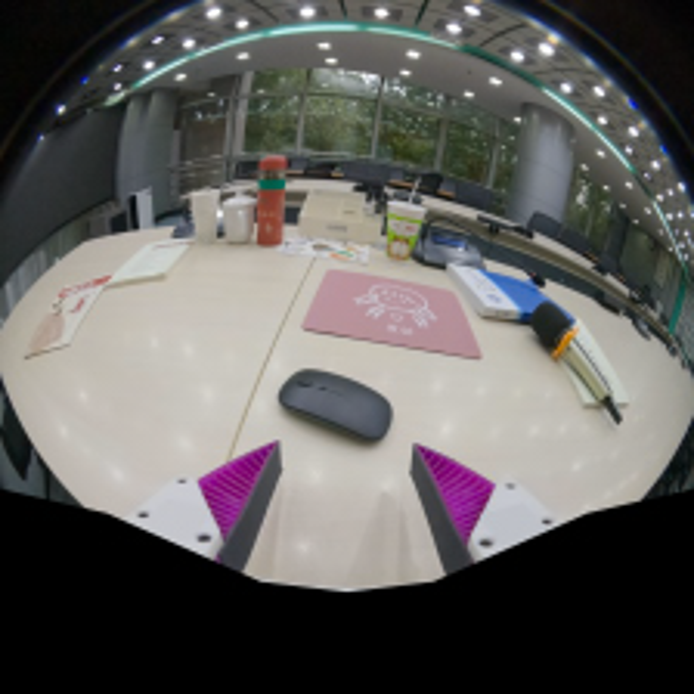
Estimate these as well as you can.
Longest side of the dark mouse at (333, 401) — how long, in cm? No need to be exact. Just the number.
11
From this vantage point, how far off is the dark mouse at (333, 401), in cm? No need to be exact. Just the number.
25
